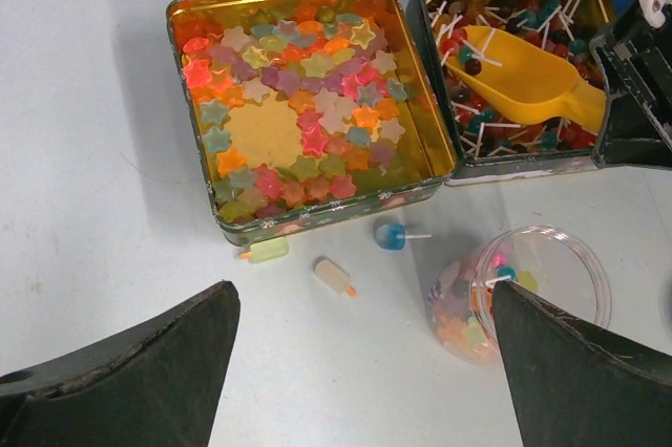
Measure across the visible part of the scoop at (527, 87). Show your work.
Physical span ≈ 5.8 cm
Opposite edges: (511, 120), (545, 51)
Apparent span = sqrt((545 - 511)^2 + (120 - 51)^2) = 77 px
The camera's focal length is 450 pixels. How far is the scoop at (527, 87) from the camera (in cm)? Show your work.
Distance = focal length * physical span / apparent span = 450 * 5.8 / 77 = 33.9 cm
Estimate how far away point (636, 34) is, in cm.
23.5
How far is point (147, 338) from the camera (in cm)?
9.4
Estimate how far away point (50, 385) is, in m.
0.067
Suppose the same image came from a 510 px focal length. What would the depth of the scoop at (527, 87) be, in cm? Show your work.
Distance = focal length * physical span / apparent span = 510 * 5.8 / 77 = 38.4 cm
